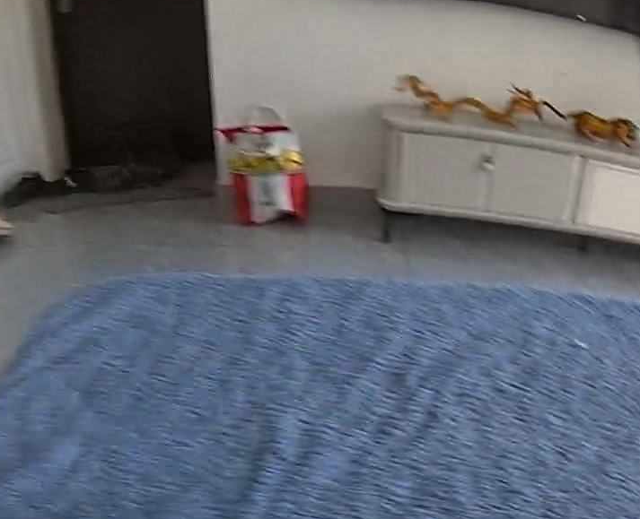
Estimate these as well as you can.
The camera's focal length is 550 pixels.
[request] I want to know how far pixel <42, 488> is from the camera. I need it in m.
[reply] around 0.271 m
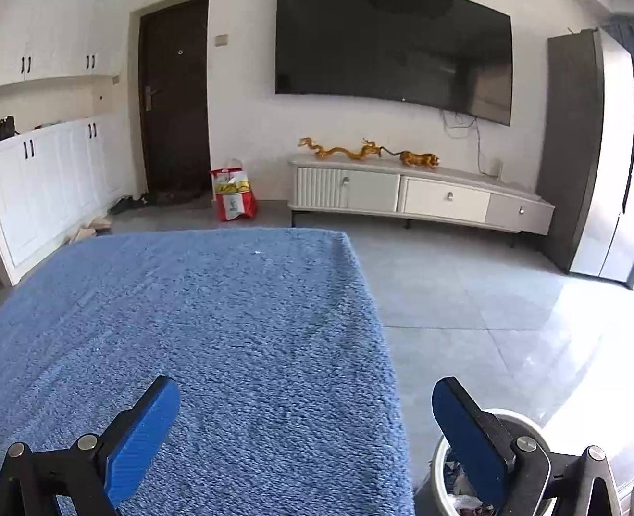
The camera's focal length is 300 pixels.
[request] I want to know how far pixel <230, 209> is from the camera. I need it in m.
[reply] around 1.821 m
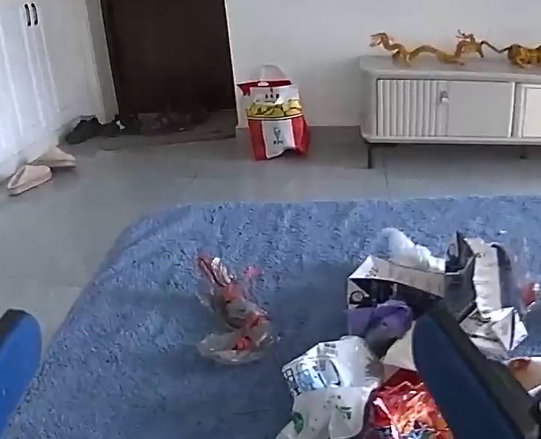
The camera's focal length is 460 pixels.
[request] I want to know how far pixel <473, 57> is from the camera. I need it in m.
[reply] around 1.713 m
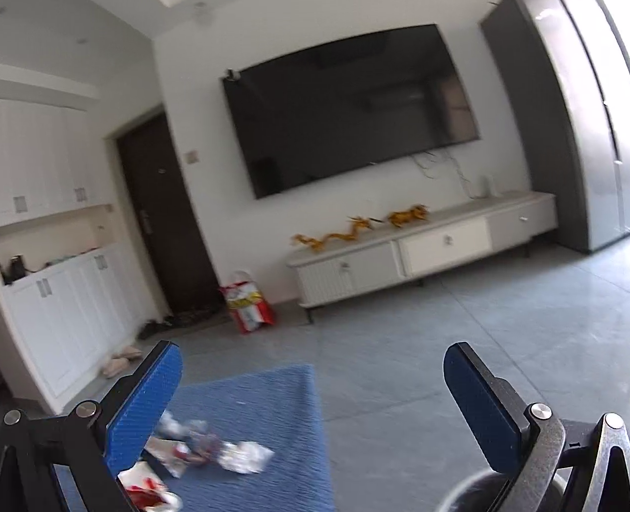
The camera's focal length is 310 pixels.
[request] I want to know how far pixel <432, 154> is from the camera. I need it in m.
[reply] around 1.828 m
